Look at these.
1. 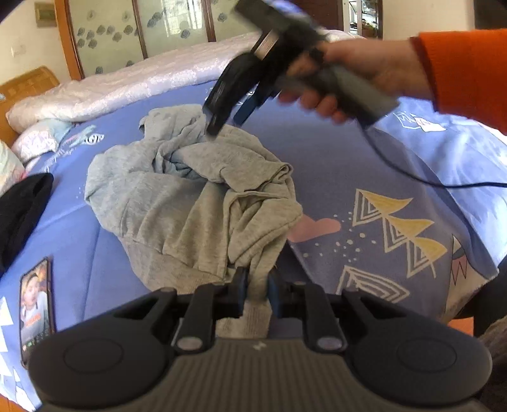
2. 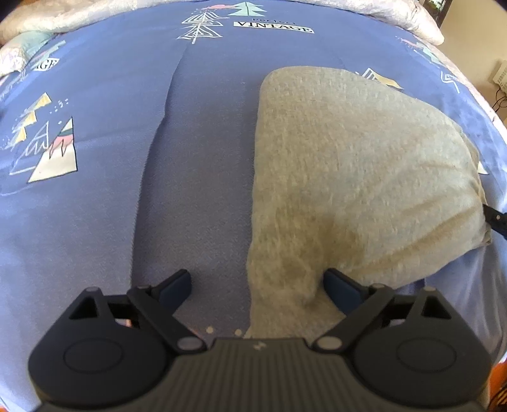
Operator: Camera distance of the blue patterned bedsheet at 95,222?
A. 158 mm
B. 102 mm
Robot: A.
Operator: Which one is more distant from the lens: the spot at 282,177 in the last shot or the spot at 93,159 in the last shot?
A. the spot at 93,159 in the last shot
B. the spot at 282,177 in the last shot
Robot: A.
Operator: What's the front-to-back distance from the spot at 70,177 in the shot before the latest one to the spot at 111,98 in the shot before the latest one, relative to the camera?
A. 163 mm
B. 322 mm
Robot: B.
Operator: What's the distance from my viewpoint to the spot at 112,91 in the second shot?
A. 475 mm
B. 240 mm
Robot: B.
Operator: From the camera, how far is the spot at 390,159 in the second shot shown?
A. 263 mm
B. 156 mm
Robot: B.
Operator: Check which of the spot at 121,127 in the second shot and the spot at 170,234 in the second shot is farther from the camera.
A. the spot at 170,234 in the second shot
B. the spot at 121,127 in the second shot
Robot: B.
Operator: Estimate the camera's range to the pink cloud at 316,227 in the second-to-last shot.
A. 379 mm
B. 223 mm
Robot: B.
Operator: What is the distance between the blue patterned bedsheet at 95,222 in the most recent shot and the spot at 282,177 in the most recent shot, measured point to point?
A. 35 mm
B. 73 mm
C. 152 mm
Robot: C.
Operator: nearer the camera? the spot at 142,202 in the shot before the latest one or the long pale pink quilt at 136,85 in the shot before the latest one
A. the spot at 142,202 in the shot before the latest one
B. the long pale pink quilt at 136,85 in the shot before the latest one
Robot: A.
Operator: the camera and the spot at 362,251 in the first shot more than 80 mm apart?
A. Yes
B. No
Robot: A.
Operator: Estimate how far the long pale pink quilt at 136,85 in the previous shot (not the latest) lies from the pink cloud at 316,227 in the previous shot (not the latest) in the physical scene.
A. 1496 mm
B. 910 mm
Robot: B.
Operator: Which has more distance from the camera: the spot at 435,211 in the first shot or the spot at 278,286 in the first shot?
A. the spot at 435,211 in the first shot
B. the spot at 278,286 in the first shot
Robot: A.
